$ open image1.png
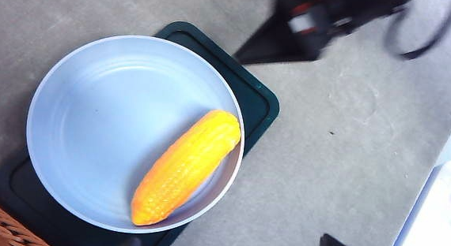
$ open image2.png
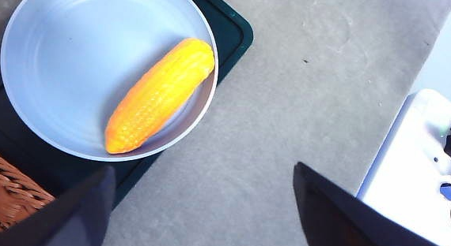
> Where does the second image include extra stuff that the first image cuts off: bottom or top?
bottom
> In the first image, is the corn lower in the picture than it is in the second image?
yes
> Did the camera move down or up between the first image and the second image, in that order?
down
